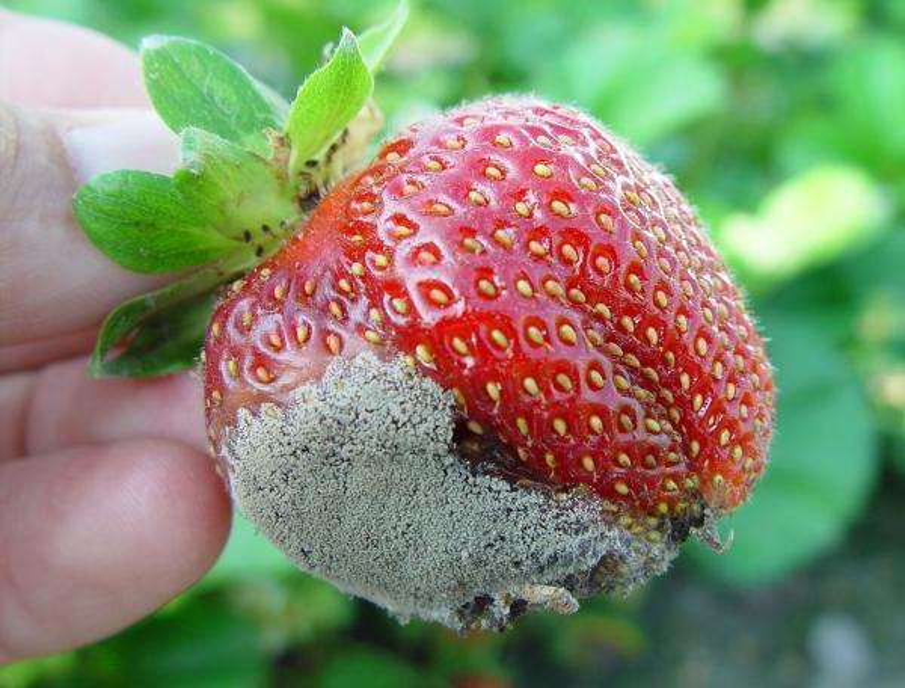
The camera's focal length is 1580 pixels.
**The rotting strawberry at (436, 337) is how far from the camera?**
4.3 inches

**How far into the scene is the strawberry at (521, 310), counting from the camera?**
4.3 inches

**Between the rotting strawberry at (436, 337) and point (436, 473), what's the distance?**
0.4 inches

**Distance of point (454, 429) from the lens?**
4.4 inches

**I want to know how far point (436, 473) is from the camera.**
4.4 inches

**What's the distance from my viewpoint to point (551, 530)?**
4.4 inches

**Compute the depth of point (284, 417) in camera coordinates.**
4.4 inches

**Find the distance between point (284, 417) and the strawberry at (521, 310).**
0.7 inches

